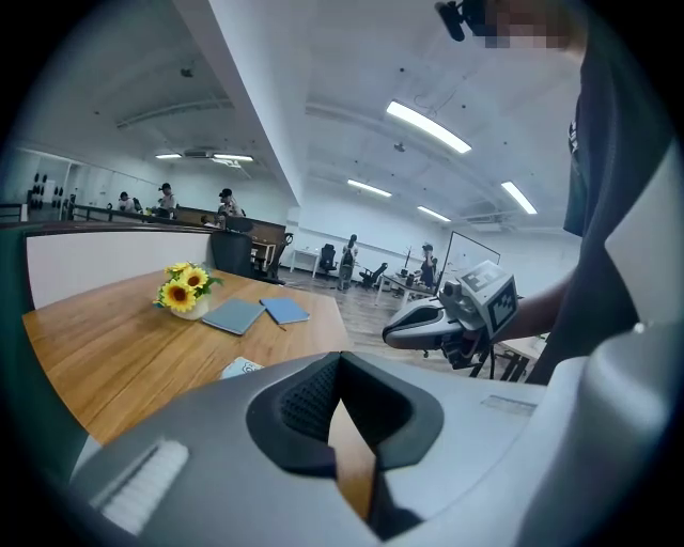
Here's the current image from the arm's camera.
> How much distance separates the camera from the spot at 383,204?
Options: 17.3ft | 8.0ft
17.3ft
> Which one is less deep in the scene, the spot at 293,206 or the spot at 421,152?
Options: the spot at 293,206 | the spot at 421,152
the spot at 421,152
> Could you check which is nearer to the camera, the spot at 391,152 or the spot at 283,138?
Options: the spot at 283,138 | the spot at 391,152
the spot at 283,138
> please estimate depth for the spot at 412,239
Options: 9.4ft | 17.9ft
17.9ft
